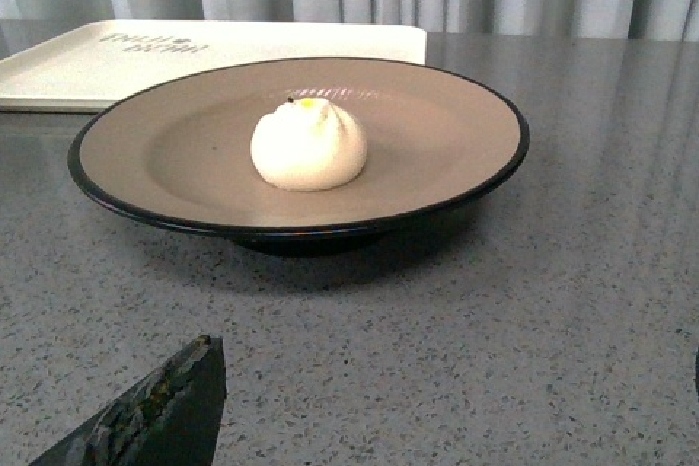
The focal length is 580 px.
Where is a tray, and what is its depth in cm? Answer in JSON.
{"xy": [101, 63], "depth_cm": 55.8}
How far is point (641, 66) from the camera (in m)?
0.586
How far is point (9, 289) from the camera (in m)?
0.256
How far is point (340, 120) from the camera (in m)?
0.280
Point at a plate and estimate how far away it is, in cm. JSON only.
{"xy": [162, 159], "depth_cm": 30.2}
